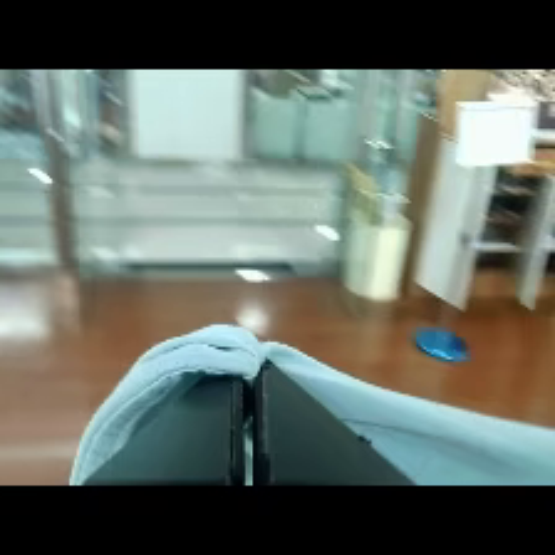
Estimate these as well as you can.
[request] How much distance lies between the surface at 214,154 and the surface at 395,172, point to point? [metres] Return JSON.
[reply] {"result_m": 0.660}
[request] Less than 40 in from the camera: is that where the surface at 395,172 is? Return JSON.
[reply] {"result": false}
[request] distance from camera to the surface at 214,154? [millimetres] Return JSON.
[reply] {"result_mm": 2132}
